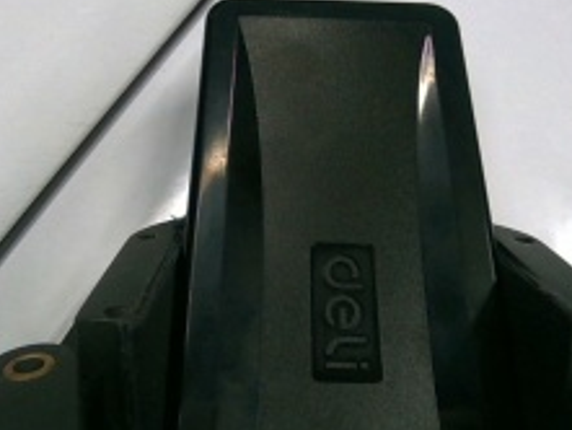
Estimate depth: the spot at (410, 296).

7.7 cm

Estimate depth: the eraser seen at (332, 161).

8.6 cm

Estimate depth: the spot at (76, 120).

13.7 cm

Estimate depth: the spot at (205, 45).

9.6 cm

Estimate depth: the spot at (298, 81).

9.2 cm

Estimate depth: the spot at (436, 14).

9.9 cm

